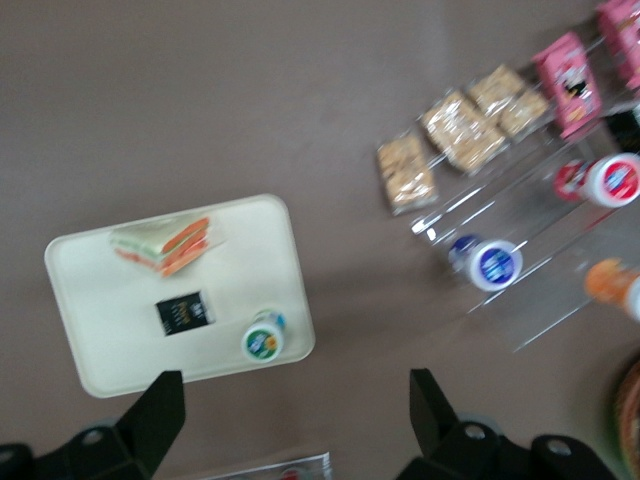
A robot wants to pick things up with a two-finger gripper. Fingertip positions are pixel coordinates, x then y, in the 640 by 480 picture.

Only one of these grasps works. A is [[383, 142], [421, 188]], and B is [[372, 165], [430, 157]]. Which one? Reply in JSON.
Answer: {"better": "B", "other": "finger_hits_object"}

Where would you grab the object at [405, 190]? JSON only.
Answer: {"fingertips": [[376, 178], [432, 166]]}

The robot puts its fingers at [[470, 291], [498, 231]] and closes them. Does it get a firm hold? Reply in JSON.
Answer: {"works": true}

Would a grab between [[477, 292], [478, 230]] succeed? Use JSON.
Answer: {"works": true}

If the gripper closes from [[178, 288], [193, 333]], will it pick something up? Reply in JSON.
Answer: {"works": true}

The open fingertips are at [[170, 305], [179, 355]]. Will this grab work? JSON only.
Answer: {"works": false, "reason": "finger_hits_object"}

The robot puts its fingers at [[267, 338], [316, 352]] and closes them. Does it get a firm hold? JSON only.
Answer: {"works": false, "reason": "finger_hits_object"}

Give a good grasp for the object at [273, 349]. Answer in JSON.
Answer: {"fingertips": [[240, 327], [289, 345]]}

